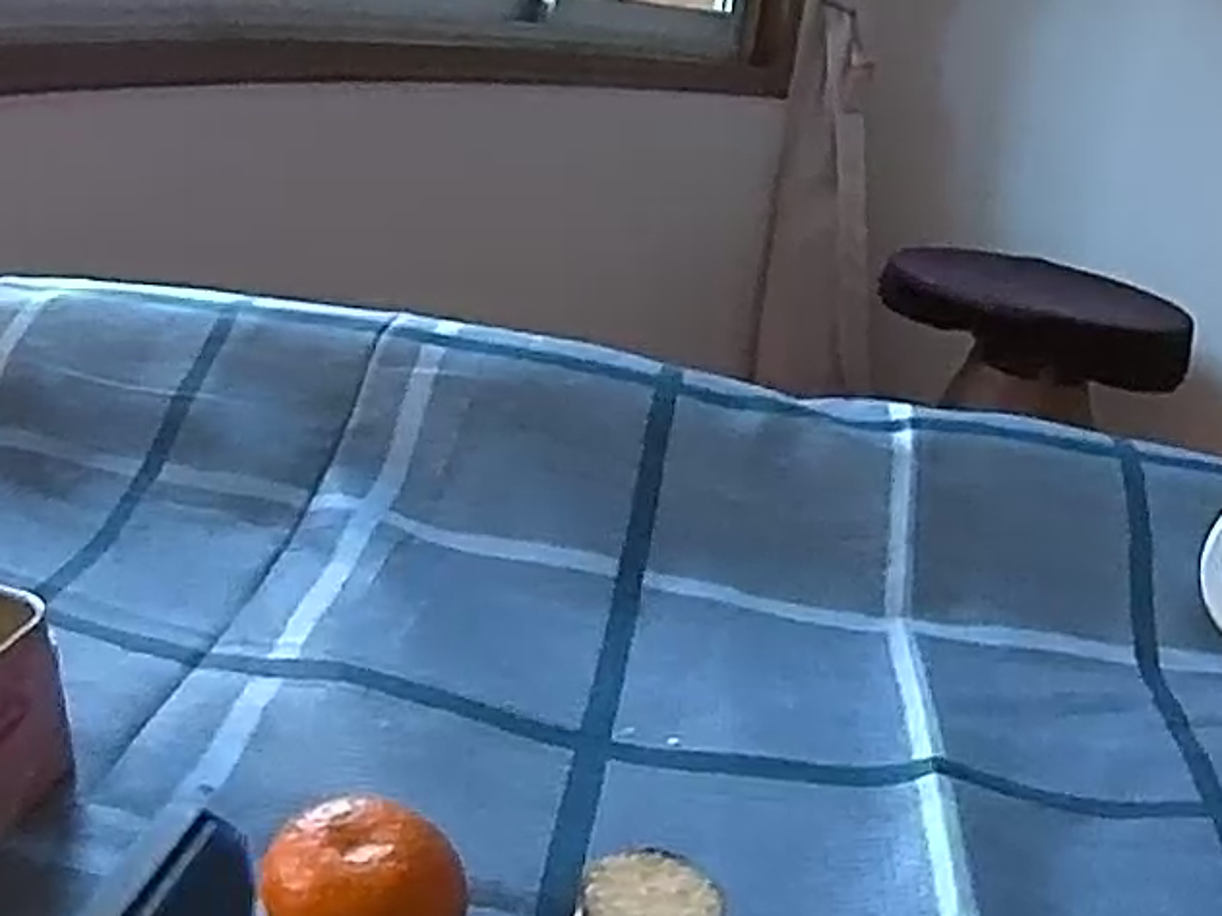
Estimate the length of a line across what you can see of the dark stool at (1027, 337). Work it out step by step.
True size: about 57.1 cm
Edge pixels: (891, 315), (1190, 365)
Apparent size = sqrt((1190 - 891)^2 + (365 - 315)^2) = 303 px
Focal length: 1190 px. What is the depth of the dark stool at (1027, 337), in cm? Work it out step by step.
Distance from the camera = focal length * true size / apparent size = 1190 * 57.1 / 303 = 224.3 cm
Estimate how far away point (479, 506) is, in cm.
46.0
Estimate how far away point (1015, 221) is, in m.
2.606
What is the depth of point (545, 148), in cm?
192.1
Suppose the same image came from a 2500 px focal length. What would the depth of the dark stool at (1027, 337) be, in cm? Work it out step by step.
Distance from the camera = focal length * true size / apparent size = 2500 * 57.1 / 303 = 471.1 cm
